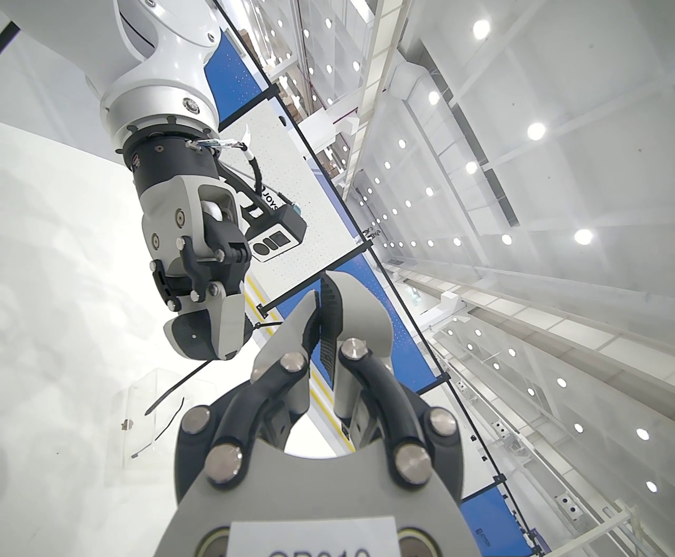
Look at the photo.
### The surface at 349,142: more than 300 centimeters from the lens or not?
Yes.

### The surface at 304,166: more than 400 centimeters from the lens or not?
No.

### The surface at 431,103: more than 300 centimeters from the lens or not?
Yes.

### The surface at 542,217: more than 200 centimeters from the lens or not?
Yes.

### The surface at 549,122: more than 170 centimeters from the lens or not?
Yes.

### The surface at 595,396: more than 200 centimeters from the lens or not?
Yes.

